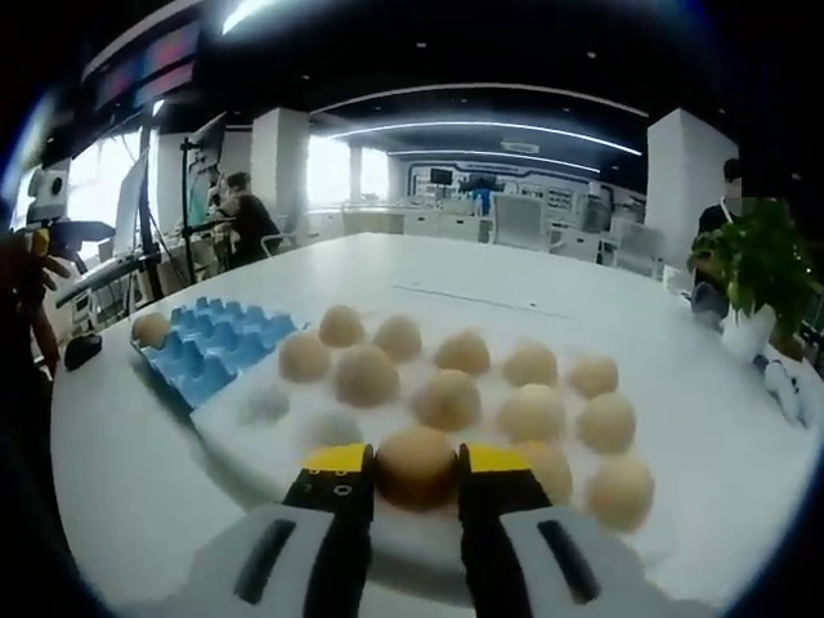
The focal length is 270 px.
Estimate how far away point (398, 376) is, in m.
0.17
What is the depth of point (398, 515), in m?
0.09
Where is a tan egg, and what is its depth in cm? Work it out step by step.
Pixel: (447, 402)
Edges: (413, 401), (479, 401)
Size in the image = 479 - 413 = 66 px
Actual size: about 3.9 cm
Distance = focal length * actual size / size in the image = 270 * 3.9 / 66 = 16.0 cm
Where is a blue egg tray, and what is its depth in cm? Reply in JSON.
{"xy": [215, 340], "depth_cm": 22.0}
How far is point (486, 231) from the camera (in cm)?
246.4
